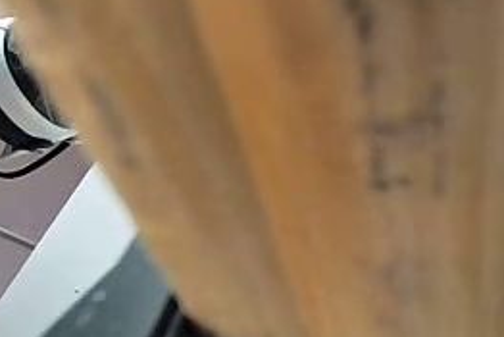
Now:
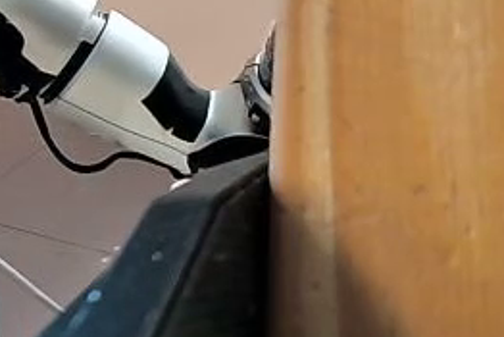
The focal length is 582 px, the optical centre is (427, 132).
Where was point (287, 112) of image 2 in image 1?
moved
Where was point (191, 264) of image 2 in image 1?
on the gripper
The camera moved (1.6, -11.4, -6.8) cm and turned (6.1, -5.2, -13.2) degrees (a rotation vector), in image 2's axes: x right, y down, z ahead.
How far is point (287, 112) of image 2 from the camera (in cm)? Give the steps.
In image 1: it moved, so can't triangulate
Depth by eye ≈ 8.7 cm
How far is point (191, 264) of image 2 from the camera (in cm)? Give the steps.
In image 1: it moves with the camera, so can't triangulate
Depth by eye ≈ 6.4 cm
